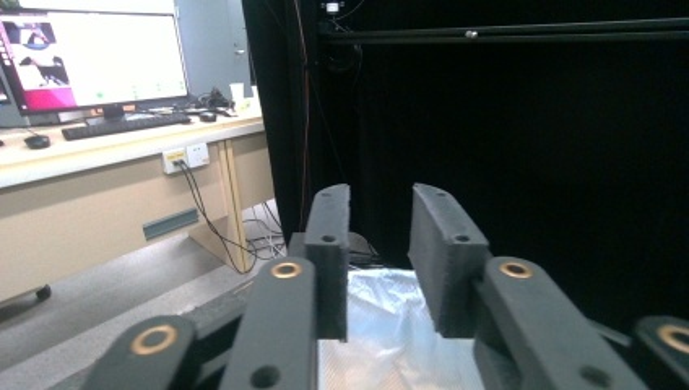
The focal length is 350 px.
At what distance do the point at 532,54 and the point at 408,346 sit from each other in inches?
34.66

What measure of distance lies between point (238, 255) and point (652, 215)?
4.982ft

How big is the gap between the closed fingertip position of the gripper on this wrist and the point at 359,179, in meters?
1.36

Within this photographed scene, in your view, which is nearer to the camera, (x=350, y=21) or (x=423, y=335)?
(x=423, y=335)

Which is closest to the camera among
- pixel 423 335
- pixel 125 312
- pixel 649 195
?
pixel 423 335

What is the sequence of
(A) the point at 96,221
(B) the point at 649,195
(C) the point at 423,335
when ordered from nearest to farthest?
(C) the point at 423,335
(B) the point at 649,195
(A) the point at 96,221

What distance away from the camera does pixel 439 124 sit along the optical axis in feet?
3.72

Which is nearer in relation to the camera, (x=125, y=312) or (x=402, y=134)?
(x=402, y=134)

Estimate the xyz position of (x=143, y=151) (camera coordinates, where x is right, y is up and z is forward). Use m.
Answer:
(-0.714, 0.154, 1.244)

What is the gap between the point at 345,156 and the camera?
1.44m

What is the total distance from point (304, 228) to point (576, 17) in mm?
1149

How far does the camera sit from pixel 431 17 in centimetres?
104.4

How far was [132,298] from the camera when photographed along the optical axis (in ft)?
5.09

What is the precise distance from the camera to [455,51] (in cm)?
101.9

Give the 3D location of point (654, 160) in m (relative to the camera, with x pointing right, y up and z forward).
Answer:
(0.695, 0.079, 0.788)

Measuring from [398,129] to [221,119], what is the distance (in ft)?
2.52

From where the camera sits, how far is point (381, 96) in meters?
1.27

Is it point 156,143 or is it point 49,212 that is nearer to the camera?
point 49,212

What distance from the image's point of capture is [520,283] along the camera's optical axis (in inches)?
2.56

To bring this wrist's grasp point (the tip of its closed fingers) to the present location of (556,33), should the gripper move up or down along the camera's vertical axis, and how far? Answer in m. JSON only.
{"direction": "up", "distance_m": 0.383}

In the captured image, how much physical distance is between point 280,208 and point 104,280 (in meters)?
0.96

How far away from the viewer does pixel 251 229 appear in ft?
6.68

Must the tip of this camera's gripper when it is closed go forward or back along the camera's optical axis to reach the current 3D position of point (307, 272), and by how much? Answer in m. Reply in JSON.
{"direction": "back", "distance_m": 0.045}

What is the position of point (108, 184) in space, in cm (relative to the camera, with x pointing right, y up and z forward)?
(-81.1, 3.7, 119.7)

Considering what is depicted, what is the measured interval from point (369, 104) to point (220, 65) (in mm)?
3656

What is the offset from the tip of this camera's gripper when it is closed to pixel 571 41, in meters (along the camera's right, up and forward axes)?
(0.503, 0.357, 0.680)

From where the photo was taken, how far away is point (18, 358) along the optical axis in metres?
1.26
